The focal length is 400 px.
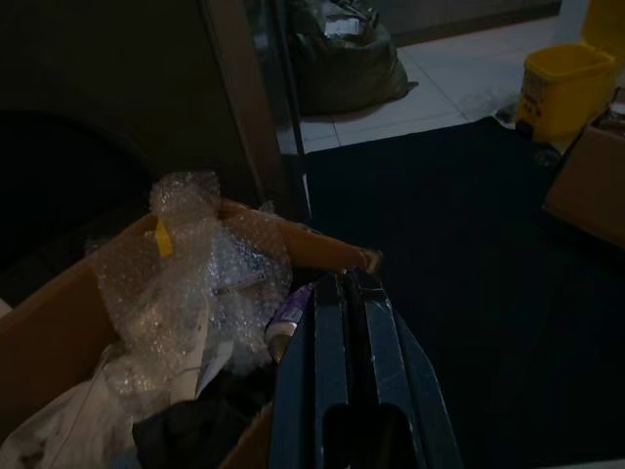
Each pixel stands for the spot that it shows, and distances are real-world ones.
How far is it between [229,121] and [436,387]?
0.61 meters

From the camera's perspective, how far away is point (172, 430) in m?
0.34

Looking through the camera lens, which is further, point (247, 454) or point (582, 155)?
point (582, 155)

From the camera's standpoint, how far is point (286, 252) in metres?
0.50

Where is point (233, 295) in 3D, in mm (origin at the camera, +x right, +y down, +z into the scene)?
(-91, 71, 453)

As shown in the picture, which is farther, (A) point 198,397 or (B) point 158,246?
(B) point 158,246

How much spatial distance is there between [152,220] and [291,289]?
0.22 meters

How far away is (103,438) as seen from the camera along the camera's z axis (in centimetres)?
44.0

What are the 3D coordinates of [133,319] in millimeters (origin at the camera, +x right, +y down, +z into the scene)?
(-213, 101, 469)

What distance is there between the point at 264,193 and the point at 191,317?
0.34 metres

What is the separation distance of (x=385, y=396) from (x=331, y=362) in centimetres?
1.1

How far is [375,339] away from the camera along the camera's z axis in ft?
0.25

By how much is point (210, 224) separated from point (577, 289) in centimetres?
91.0

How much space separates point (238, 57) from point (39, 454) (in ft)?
1.84

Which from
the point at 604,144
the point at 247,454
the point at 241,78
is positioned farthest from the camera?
the point at 604,144

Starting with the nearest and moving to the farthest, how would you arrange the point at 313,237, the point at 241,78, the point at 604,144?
1. the point at 313,237
2. the point at 241,78
3. the point at 604,144

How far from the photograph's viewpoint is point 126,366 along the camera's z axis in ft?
1.52

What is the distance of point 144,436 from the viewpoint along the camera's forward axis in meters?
0.34

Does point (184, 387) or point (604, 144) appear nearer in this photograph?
point (184, 387)

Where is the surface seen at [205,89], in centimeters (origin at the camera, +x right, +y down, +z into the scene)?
(-16.1, -21.1, 59.2)

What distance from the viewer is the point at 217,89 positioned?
593mm

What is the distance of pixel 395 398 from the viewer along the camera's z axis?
0.07 meters

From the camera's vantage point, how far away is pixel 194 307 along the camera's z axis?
0.45 m
